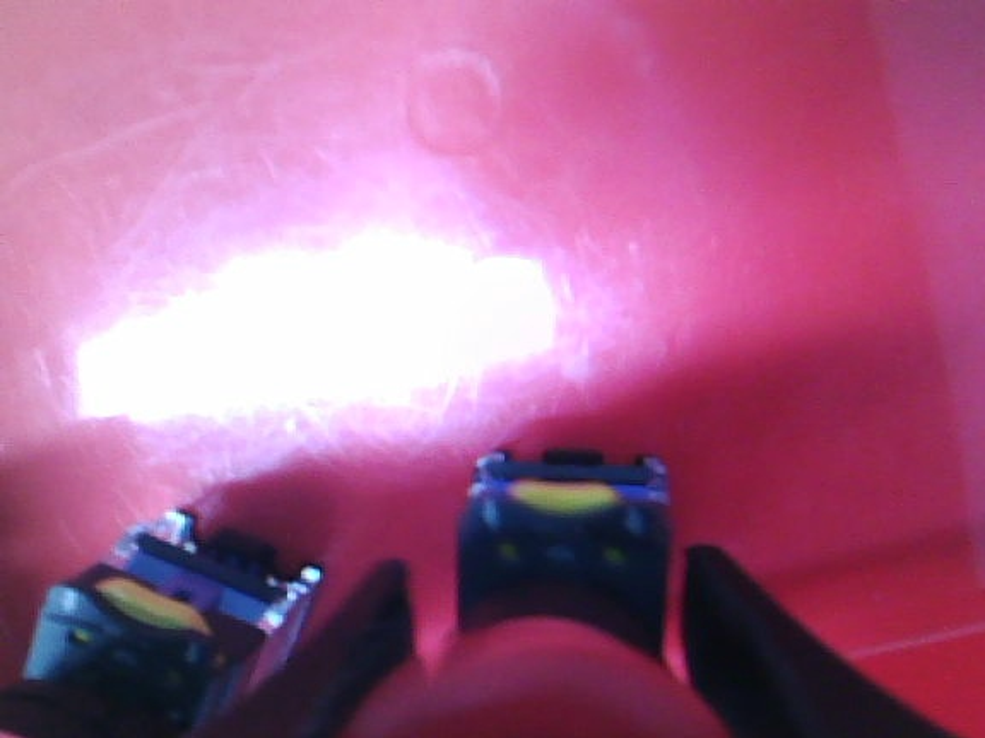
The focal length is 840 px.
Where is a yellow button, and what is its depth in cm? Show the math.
Pixel: (149, 607)
Opposite edges: (96, 584), (211, 633)
Size in the image = √((211 − 96)² + (633 − 584)²) = 125 px
Real size ≈ 1.7 cm
Distance = focal length × real size ÷ size in the image = 840 × 1.7 ÷ 125 = 11.4 cm
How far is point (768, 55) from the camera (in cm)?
13.0
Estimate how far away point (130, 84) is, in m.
0.138
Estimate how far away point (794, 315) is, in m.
0.138
